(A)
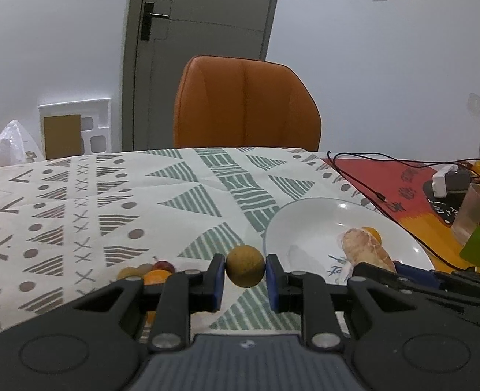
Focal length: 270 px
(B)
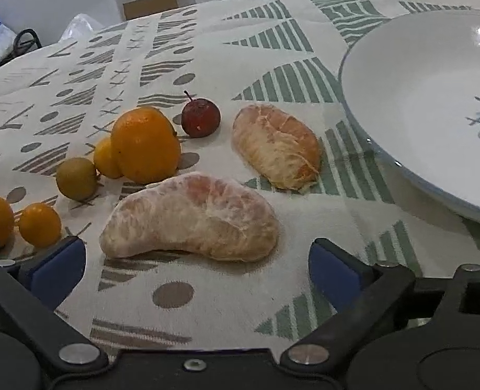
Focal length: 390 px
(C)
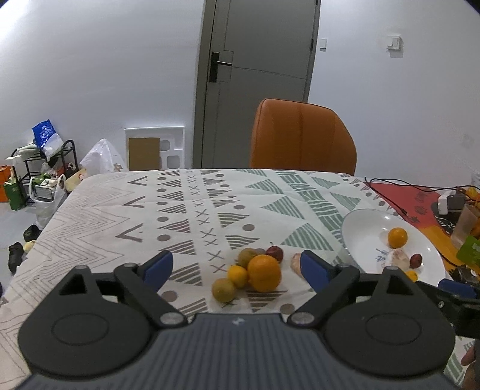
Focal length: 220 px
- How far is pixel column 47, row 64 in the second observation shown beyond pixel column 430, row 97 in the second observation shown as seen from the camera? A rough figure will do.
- 0.20 m.
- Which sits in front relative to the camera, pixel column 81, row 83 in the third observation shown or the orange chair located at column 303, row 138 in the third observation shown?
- The orange chair located at column 303, row 138 in the third observation shown.
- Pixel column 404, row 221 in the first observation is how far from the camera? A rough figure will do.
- 0.41 m.
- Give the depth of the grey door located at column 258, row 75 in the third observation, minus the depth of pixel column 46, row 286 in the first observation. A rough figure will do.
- 1.29 m.
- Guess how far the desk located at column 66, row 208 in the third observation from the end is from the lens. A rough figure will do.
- 0.30 m.
